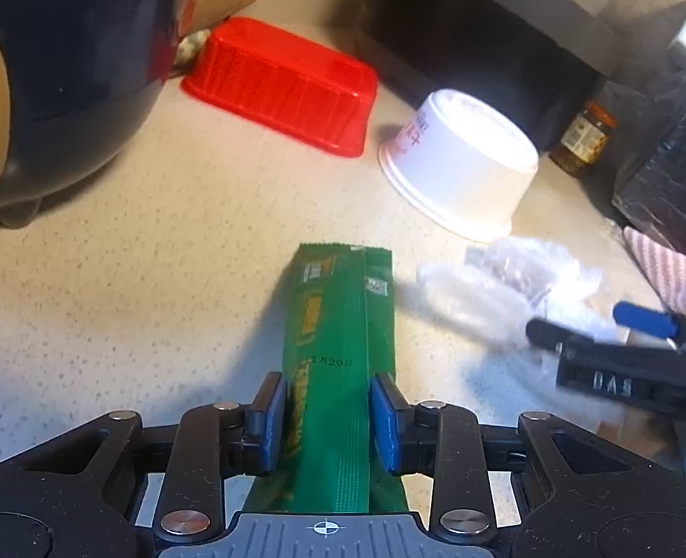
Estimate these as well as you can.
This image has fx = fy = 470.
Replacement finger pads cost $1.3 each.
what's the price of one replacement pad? One replacement pad costs $1.3.
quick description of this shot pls A gripper reaches over a speckled counter with a green packet between its jaws, and a red plastic container, an upturned white tub, some clear plastic and a small jar sit further back.
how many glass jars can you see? just one
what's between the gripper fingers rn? a green packet
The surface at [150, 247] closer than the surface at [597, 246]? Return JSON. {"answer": true}
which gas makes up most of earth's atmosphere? Nitrogen makes up most of it, about 78%.
